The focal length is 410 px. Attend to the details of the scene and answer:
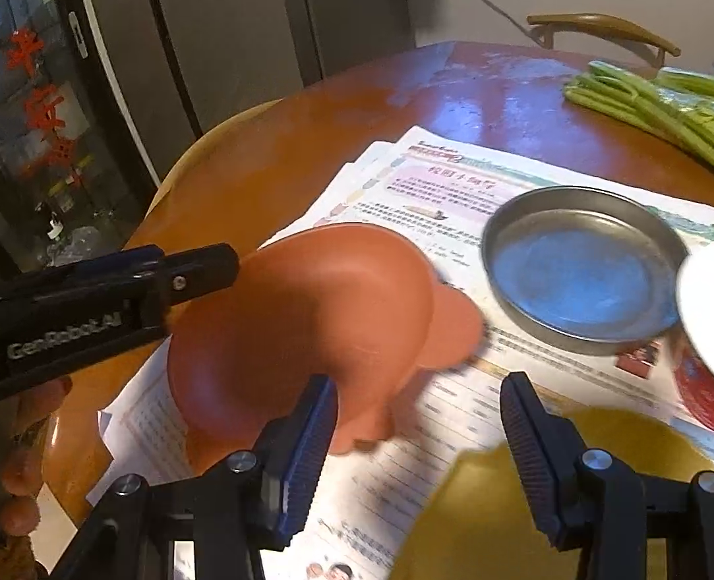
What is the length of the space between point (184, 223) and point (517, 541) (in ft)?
1.17

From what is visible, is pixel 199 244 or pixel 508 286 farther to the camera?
pixel 199 244

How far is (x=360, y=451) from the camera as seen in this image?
18.3cm

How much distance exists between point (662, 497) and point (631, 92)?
43.8cm

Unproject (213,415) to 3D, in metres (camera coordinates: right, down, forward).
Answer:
(-0.075, 0.063, 0.191)

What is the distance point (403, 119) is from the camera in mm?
413

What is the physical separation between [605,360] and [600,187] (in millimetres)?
168

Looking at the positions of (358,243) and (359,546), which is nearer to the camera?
(359,546)

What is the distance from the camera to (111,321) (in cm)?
9.7

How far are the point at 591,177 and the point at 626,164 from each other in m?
0.05

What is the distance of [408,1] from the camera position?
45.09 inches

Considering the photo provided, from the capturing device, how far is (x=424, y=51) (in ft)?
1.99

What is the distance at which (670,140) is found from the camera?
30.2cm

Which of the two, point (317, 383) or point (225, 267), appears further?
point (225, 267)

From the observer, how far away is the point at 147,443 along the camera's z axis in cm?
20.5

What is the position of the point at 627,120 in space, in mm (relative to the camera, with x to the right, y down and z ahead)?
(290, -188, 340)

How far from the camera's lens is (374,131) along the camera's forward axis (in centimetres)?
40.5

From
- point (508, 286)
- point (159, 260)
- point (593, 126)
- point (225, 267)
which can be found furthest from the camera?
point (593, 126)

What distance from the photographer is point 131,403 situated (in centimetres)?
22.6

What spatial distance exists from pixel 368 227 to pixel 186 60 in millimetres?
1082

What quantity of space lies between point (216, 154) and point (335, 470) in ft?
1.31

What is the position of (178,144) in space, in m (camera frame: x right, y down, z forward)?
(-0.651, -0.502, 1.279)

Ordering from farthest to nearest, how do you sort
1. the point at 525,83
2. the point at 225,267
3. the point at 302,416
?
the point at 525,83
the point at 225,267
the point at 302,416
